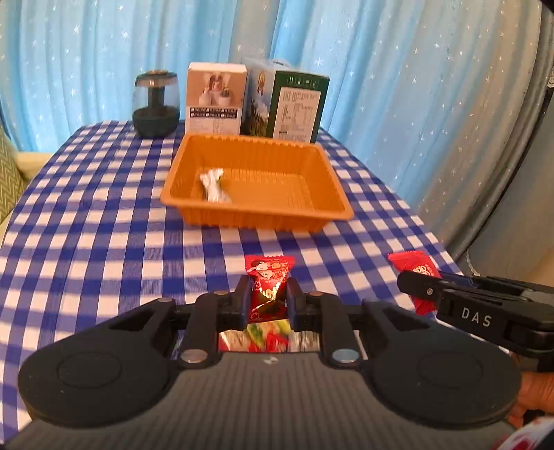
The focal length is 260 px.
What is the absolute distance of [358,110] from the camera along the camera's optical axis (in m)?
0.845

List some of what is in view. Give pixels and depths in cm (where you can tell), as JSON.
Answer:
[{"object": "green box", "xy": [297, 107], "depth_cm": 51.5}, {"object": "white box", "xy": [215, 100], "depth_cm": 53.7}, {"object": "orange tray", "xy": [207, 211], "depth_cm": 35.2}, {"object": "dark glass jar", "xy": [157, 103]}, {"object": "crinkly red candy", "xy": [268, 277], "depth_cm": 14.8}, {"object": "blue-and-white checked cloth", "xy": [103, 215], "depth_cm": 36.0}]

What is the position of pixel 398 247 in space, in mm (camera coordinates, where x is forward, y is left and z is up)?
(421, -230, -52)

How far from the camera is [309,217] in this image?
14.78 inches

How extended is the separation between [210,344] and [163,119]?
61.6cm

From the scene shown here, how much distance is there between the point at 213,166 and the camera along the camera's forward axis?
1.630ft

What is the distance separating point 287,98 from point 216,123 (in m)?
0.184

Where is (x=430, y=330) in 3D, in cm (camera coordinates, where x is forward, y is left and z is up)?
(6.3, -5.0, -3.5)

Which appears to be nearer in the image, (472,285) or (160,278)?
(472,285)

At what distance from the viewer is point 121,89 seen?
760mm

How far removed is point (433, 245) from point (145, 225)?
52.2cm

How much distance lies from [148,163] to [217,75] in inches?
9.65

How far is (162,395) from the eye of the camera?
0.043 m

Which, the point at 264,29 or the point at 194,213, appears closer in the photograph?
the point at 194,213

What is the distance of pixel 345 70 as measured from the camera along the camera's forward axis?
72.3 centimetres

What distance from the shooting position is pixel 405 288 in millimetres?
185

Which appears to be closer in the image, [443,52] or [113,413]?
[113,413]

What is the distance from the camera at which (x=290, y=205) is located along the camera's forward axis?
458 millimetres
